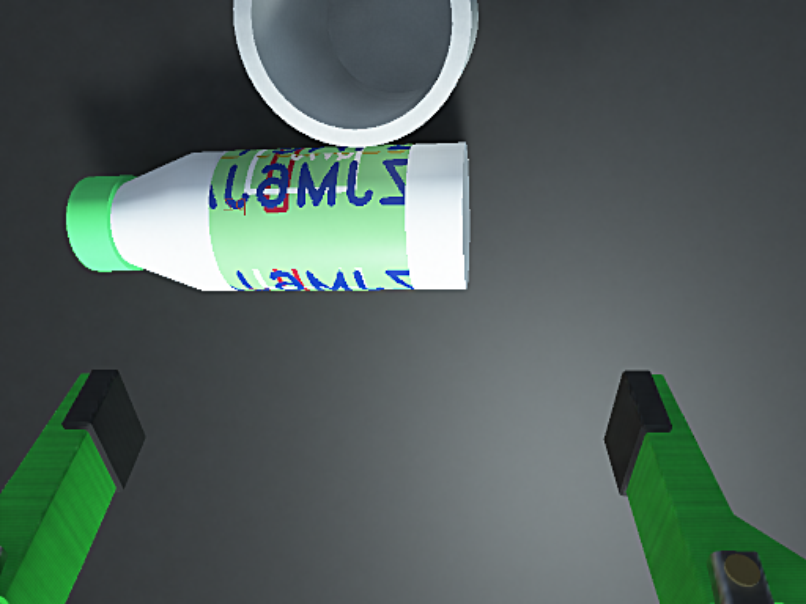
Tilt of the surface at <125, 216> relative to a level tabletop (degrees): 32 deg
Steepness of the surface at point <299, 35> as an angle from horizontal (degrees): 90 deg
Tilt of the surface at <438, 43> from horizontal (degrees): 0 deg
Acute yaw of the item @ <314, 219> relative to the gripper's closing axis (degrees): 3 deg
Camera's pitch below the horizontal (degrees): 64 deg
